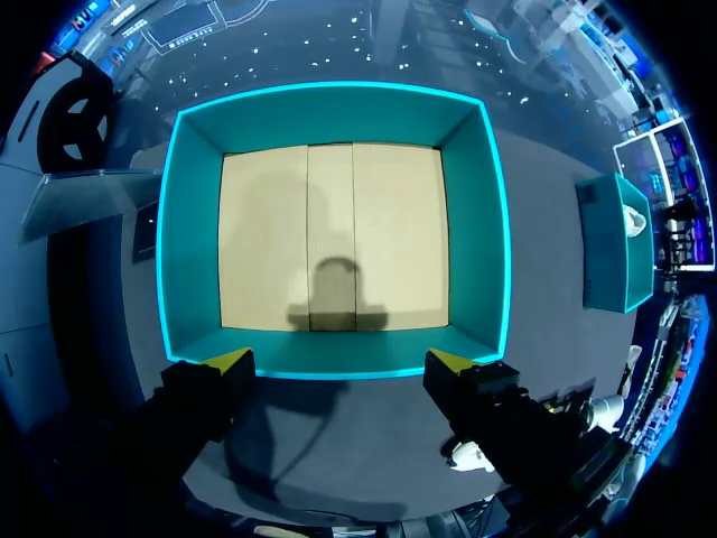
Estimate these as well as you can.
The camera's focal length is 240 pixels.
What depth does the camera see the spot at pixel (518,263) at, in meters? roughly 0.349 meters
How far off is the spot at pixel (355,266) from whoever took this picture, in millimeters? roughly 336 millimeters
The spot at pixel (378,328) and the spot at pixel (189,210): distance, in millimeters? roughly 310 millimeters
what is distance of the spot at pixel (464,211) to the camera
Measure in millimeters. roughly 287 millimeters
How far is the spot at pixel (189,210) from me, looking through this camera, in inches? roughly 9.7 inches
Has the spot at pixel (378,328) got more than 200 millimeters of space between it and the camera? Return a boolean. true
